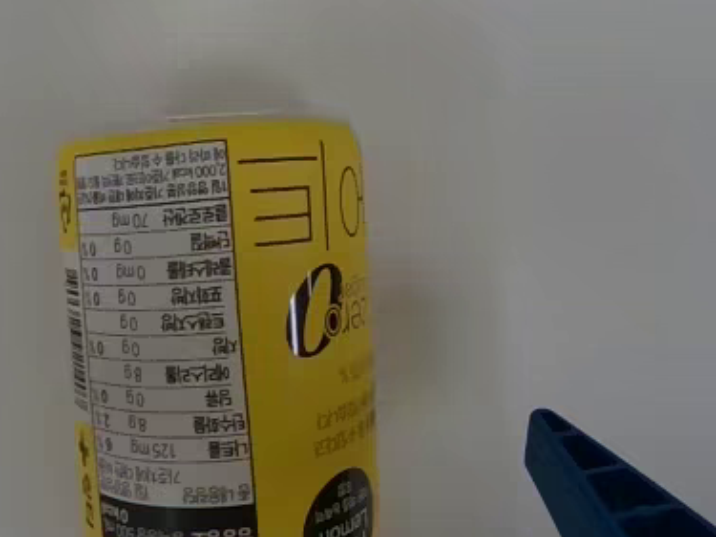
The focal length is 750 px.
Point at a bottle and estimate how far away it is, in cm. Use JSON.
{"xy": [224, 472], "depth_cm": 13.2}
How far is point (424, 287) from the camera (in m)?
0.187
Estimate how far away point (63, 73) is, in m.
0.188
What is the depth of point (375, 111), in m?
0.187
